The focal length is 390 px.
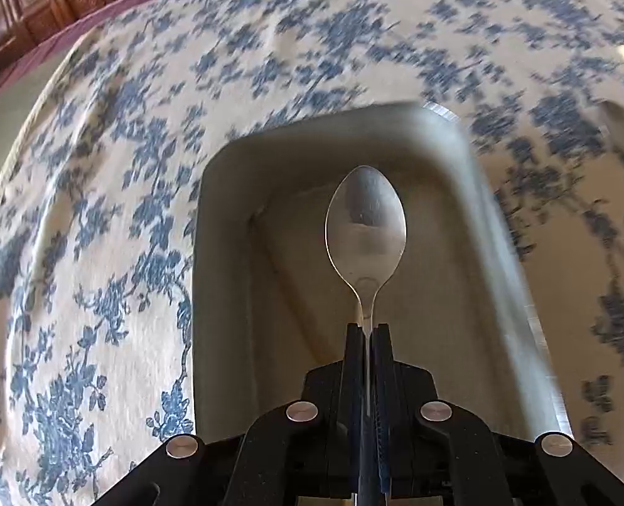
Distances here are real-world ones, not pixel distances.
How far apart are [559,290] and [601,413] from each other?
6.7 centimetres

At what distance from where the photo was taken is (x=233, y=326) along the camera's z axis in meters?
0.172

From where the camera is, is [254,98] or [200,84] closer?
[254,98]

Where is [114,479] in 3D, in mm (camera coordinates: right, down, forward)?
(-115, 125, 168)

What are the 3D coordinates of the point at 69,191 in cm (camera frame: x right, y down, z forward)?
(-21.3, -5.0, 28.4)

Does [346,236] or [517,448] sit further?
[346,236]

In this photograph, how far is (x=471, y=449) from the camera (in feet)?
0.209

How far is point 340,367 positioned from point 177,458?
0.165 feet

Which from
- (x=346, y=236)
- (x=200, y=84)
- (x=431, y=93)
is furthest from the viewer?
(x=200, y=84)

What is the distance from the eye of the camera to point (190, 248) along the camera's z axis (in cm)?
22.7

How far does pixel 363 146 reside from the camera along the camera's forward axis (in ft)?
0.626

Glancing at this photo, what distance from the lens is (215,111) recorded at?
28.5 centimetres

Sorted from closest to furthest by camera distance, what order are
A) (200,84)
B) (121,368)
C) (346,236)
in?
1. (346,236)
2. (121,368)
3. (200,84)

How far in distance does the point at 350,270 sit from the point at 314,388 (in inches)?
2.21

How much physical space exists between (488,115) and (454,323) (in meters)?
0.145

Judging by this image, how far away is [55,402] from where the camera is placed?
0.199 meters

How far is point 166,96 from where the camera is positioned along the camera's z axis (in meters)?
0.317

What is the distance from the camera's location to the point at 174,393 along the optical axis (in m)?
0.185

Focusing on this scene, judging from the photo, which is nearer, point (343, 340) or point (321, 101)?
point (343, 340)

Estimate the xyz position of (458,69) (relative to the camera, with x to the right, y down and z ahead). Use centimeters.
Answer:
(10.6, -13.9, 25.1)

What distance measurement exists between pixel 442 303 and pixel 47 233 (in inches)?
11.89

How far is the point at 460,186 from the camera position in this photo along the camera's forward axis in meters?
0.183

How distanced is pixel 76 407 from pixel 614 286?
31.7 cm
